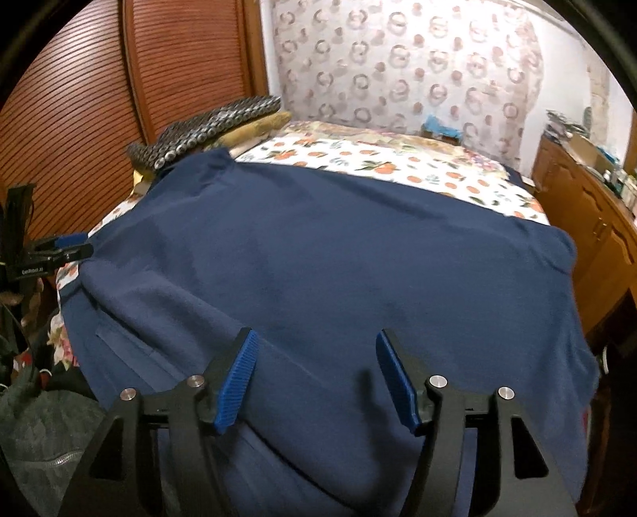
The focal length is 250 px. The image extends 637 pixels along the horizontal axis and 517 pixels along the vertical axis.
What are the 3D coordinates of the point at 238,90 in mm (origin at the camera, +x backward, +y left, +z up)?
(-1035, 424, 992)

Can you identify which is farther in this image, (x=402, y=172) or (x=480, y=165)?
(x=480, y=165)

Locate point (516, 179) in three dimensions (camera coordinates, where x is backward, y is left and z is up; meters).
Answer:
(-0.945, -1.106, 0.504)

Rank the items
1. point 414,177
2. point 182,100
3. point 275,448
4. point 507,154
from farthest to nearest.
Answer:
point 507,154, point 182,100, point 414,177, point 275,448

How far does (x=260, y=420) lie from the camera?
101mm

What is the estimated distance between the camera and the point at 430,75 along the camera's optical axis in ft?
4.21

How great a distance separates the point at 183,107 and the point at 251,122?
29.58 inches

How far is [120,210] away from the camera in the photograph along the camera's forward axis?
0.34 meters

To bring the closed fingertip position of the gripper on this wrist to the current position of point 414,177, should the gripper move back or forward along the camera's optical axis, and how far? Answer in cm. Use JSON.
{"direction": "forward", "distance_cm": 20.7}

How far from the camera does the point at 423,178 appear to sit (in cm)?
33.4

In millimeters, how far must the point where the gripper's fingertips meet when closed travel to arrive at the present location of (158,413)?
89

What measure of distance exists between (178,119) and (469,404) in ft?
4.02

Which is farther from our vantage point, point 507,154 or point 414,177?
point 507,154

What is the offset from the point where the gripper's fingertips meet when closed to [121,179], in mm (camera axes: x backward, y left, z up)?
(-559, 759, 394)

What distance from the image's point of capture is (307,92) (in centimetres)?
176.7

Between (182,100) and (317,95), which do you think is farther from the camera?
(317,95)

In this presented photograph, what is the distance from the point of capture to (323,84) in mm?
1662

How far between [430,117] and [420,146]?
781 millimetres

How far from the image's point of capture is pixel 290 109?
195.0cm

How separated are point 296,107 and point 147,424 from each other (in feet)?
7.98

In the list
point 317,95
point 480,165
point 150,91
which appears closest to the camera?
point 150,91

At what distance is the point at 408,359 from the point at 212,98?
1.33 meters

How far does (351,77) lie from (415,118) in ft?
2.05

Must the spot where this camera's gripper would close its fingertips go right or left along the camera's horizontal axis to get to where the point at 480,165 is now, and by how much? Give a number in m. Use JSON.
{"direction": "right", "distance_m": 0.864}

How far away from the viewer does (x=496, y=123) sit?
126.2 centimetres

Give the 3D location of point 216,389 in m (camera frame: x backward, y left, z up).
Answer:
(-0.070, 0.033, -0.039)

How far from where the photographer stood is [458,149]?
1.11 m
